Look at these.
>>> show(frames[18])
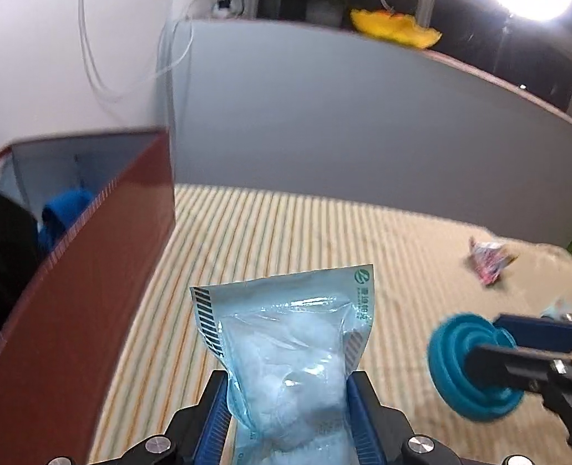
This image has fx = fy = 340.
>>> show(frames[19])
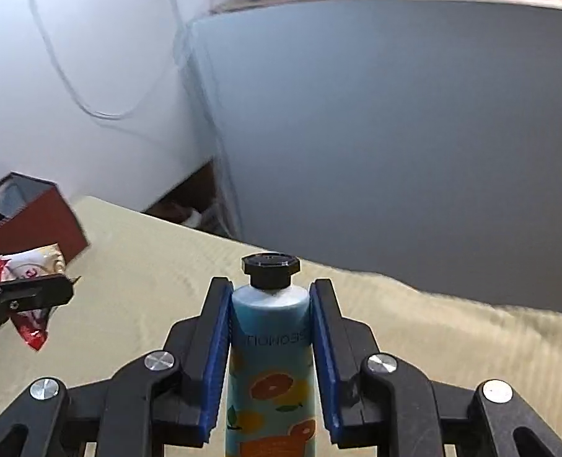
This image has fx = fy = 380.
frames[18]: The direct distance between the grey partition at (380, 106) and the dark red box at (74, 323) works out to 62.0 cm.
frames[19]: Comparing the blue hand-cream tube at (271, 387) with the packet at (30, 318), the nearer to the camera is the blue hand-cream tube.
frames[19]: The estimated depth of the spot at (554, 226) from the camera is 53.2 cm.
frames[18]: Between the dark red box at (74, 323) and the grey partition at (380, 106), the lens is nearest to the dark red box.
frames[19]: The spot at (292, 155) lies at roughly 76.8 cm from the camera.
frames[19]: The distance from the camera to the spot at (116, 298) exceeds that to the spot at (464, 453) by 30.6 cm.
